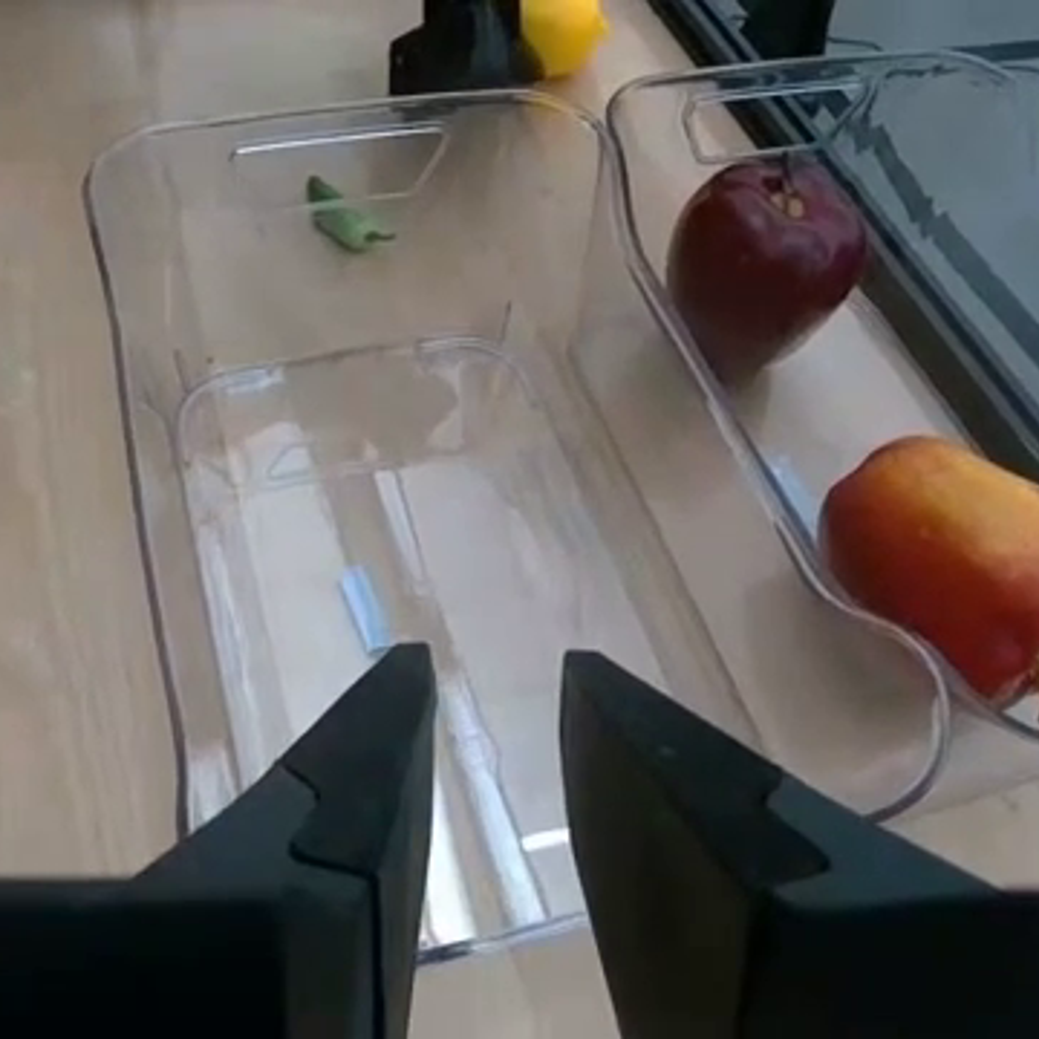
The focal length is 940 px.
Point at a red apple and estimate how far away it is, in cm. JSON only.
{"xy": [769, 246], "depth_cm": 33.3}
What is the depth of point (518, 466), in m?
0.366
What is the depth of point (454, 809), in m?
0.292
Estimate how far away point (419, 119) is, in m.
0.315
